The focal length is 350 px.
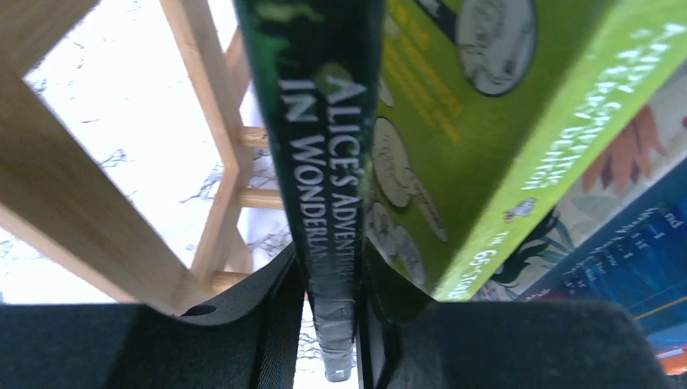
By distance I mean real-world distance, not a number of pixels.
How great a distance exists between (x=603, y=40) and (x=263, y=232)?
0.949 ft

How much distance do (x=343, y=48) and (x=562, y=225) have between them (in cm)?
9.2

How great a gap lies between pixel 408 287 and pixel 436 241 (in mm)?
36

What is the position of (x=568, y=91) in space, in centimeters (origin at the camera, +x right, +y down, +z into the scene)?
(3.9, -1.9, 6.2)

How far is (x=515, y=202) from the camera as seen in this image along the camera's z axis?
0.291ft

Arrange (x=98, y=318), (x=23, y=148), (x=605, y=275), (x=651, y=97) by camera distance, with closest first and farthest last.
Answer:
(x=98, y=318)
(x=651, y=97)
(x=23, y=148)
(x=605, y=275)

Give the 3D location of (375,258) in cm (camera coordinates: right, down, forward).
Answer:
(0.9, 1.9, 11.3)

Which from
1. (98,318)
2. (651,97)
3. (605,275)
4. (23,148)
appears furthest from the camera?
(605,275)

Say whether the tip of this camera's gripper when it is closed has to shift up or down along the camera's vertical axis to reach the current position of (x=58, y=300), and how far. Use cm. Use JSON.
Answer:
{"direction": "down", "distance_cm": 7.9}

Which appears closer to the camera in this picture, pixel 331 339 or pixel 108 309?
pixel 108 309

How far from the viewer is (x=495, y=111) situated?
0.076 m

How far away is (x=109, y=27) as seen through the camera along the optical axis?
28.8 centimetres

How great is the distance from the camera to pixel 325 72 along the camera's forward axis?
46 millimetres

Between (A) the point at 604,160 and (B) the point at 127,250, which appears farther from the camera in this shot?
(B) the point at 127,250

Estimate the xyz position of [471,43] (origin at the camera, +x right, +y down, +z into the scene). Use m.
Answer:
(0.027, -0.034, 0.076)

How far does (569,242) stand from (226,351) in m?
0.099

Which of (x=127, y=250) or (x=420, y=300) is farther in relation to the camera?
(x=127, y=250)

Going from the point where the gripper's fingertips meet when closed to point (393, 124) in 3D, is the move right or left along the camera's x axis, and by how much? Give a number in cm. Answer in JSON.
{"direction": "right", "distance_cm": 2.4}

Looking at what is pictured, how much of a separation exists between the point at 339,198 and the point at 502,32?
45 millimetres

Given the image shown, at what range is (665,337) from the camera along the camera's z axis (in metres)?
0.105

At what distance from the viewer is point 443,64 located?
0.088m

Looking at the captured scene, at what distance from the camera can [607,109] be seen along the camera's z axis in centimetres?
6.6

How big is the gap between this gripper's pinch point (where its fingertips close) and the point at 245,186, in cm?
15.1

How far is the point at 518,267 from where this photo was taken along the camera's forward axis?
0.422ft

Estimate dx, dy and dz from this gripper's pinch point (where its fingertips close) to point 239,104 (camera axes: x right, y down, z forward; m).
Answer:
(-0.071, -0.087, 0.106)

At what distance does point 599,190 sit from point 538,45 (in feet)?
0.157

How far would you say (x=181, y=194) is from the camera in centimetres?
31.1
